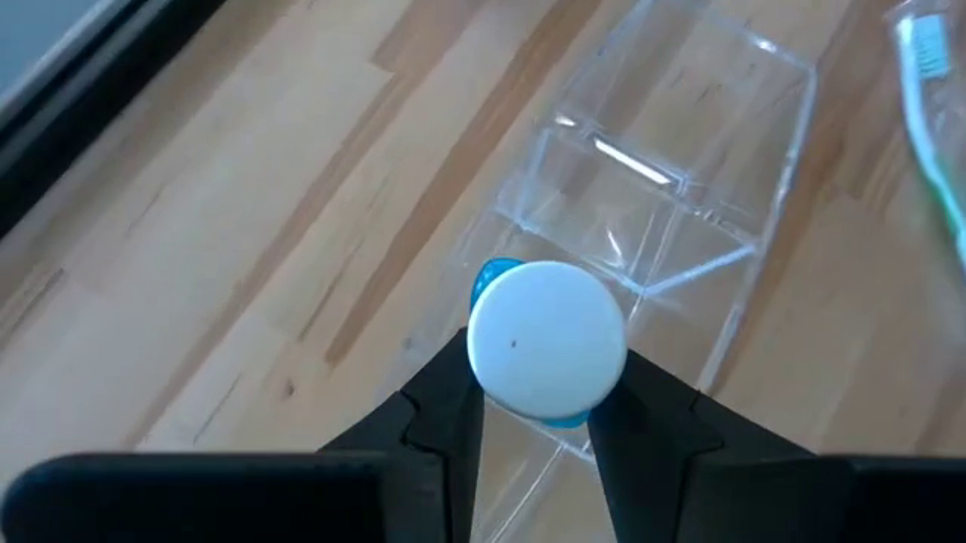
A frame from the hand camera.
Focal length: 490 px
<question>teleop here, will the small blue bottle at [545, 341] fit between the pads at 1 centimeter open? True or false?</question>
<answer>False</answer>
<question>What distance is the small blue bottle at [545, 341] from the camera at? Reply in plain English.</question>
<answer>The small blue bottle at [545, 341] appears at a camera distance of 7.1 centimeters.</answer>
